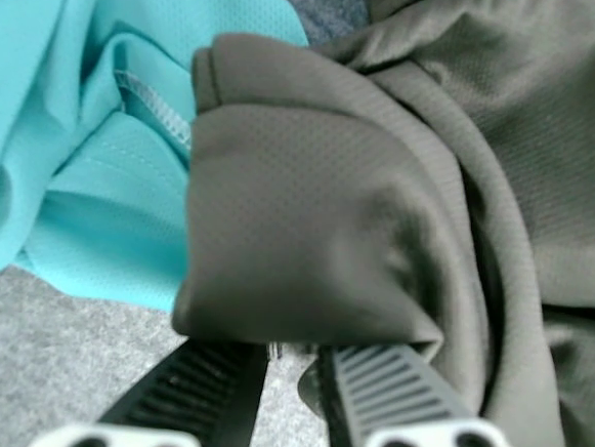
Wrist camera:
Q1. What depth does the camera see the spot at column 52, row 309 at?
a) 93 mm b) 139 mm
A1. b

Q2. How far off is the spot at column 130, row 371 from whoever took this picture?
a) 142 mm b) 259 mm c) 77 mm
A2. a

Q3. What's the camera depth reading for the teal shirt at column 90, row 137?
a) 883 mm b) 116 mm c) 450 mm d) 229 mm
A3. b

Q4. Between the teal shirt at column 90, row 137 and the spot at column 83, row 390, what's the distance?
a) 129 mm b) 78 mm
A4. b

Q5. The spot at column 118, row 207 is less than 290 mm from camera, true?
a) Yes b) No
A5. a

